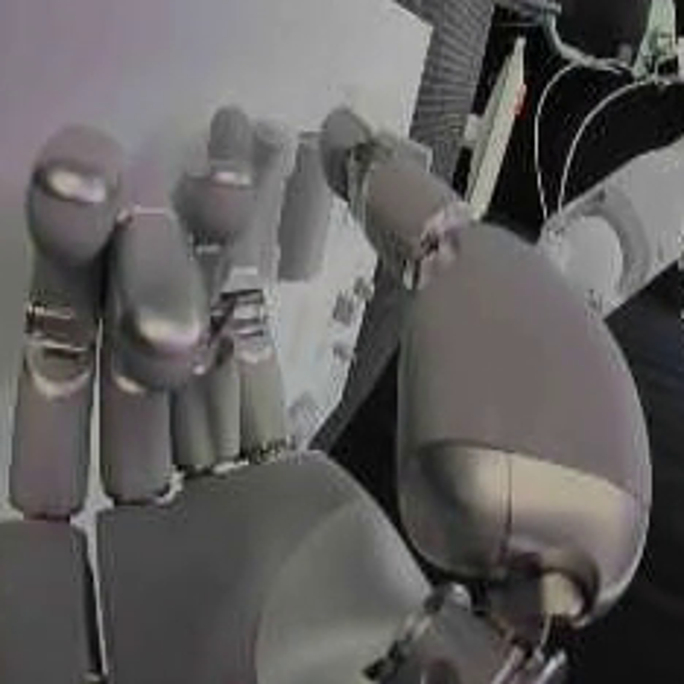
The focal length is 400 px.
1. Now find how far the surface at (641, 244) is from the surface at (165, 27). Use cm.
approx 45.8 cm
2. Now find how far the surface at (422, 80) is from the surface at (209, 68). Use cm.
approx 29.0 cm
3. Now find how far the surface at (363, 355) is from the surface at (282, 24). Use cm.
approx 43.0 cm
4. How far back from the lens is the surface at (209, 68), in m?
It's 0.119 m away.
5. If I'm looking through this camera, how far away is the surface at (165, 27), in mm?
The camera is 96 mm from the surface at (165, 27).
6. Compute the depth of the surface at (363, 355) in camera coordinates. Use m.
Somewhere near 0.549 m.
